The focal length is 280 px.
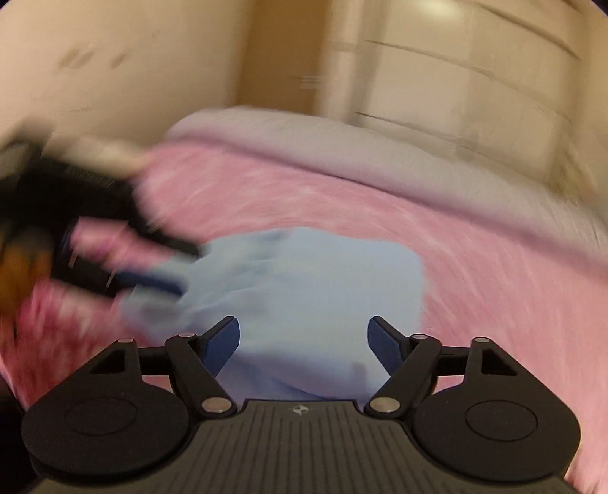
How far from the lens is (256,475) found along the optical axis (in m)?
0.038

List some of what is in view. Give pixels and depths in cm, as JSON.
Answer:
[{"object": "bedspread", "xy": [494, 285], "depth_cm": 41.8}]

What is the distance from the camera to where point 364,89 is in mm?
1897

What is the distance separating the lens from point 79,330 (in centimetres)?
19.5

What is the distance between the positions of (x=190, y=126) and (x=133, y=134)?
36.64 inches

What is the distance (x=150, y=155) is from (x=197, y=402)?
931mm

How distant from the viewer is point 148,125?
165.0 cm

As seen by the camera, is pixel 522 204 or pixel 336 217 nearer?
pixel 336 217

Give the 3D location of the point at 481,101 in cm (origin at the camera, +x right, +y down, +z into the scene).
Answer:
(134.4, -117.3, 157.2)

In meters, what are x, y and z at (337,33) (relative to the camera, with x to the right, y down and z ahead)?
(0.283, -1.820, 1.756)

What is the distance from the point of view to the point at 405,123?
189.0cm

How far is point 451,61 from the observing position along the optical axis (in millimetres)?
1528

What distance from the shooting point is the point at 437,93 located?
5.548ft

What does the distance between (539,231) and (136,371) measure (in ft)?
3.421

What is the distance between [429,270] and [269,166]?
1.902 feet

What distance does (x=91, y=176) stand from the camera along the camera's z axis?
0.135m

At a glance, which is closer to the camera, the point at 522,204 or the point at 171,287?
the point at 171,287

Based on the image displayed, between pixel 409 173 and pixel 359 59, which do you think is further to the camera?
pixel 359 59
